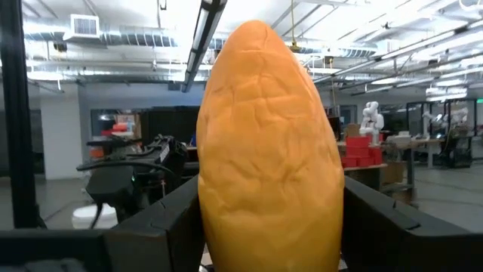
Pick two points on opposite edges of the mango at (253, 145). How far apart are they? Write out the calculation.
Real size ≈ 4.8 cm
Edges: (196, 145), (336, 145)
Size in pixels = 336 - 196 = 140 px
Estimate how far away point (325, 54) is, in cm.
461.2
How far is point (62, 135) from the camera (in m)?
4.92
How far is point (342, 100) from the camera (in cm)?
511.3
